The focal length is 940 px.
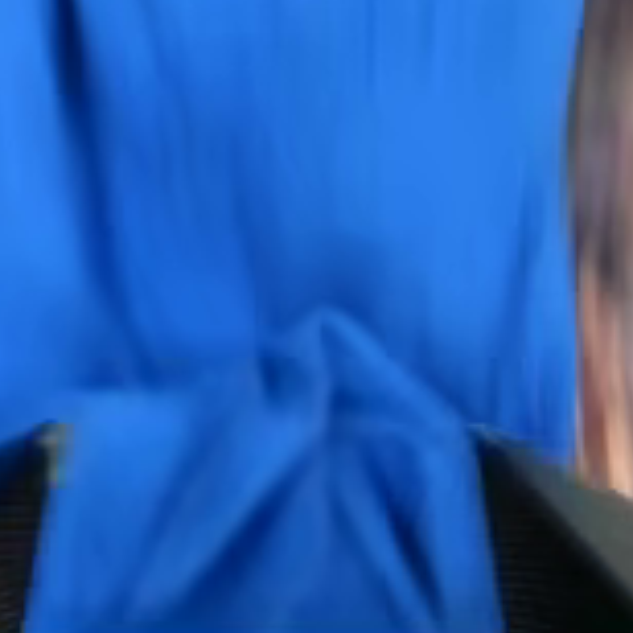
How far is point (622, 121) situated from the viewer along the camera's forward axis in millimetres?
294

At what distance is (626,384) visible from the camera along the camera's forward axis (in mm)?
318

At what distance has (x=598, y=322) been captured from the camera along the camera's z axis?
313mm

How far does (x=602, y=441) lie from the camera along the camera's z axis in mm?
323

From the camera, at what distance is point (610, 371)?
0.32 m

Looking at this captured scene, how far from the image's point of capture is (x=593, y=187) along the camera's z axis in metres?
0.30

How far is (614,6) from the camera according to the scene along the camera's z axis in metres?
0.29
